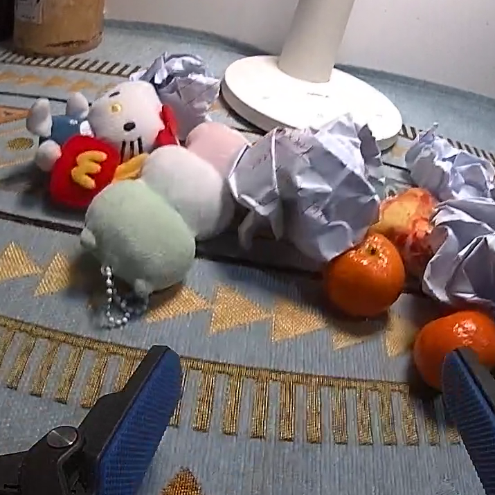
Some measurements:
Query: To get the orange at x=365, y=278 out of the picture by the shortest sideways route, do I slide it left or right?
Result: right
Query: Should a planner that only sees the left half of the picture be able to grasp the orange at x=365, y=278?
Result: no
